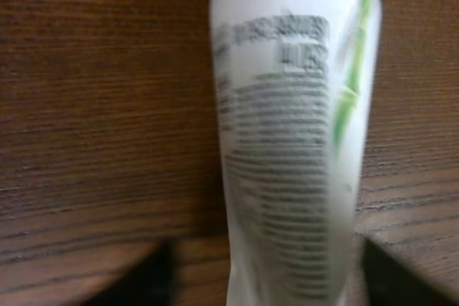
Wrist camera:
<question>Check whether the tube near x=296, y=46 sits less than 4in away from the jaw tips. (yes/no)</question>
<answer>yes</answer>
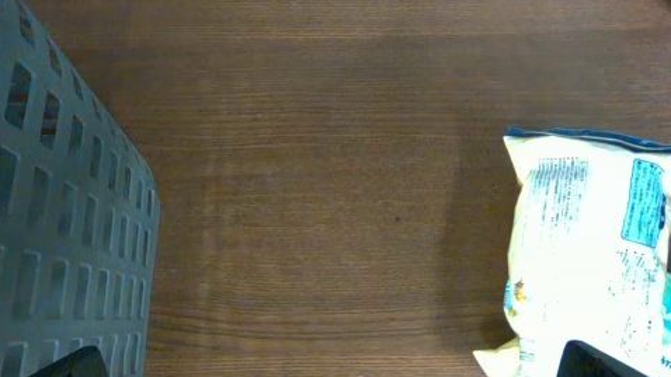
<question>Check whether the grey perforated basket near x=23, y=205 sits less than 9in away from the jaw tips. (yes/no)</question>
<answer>yes</answer>
